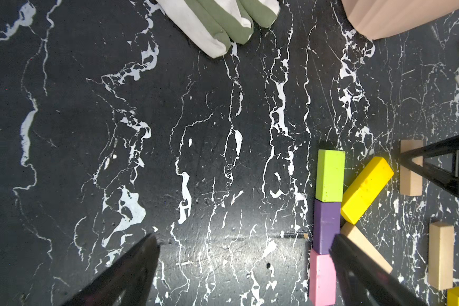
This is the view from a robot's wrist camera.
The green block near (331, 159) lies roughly 17 centimeters from the fingertips.
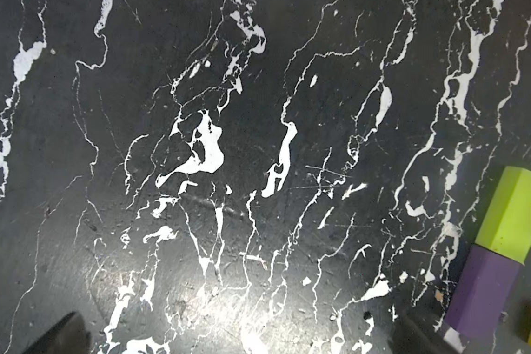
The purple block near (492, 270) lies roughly 22 centimeters from the fingertips.
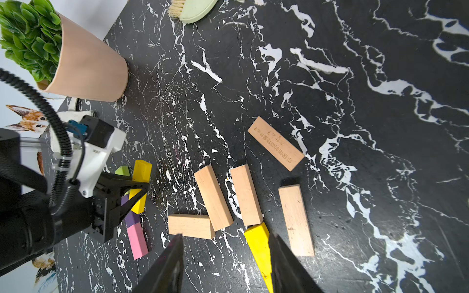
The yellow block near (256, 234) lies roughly 14 centimeters from the fingertips.
